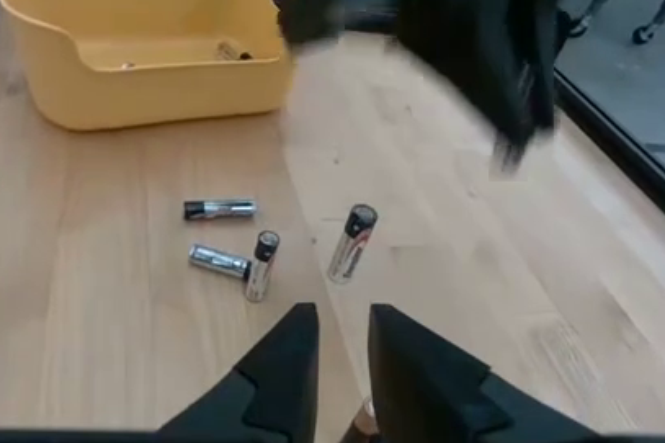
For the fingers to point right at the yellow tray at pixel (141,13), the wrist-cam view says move up.
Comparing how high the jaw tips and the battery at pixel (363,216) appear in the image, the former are lower.
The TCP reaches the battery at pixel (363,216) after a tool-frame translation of 2.3 cm right, 2.9 cm down and 15.0 cm forward.
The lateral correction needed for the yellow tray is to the left.
